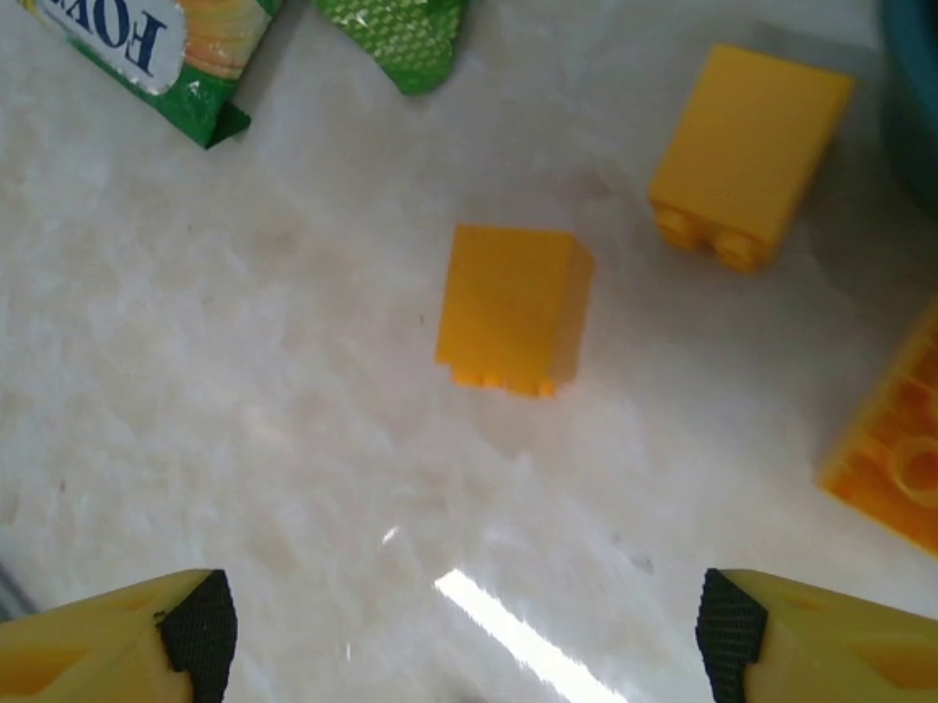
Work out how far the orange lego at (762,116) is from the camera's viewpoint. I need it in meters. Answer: about 0.143 m
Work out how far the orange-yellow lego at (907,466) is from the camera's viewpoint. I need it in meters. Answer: about 0.139 m
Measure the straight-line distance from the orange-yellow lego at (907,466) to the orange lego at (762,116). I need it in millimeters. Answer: about 84 mm
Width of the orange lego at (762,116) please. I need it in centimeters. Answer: about 3.1 cm
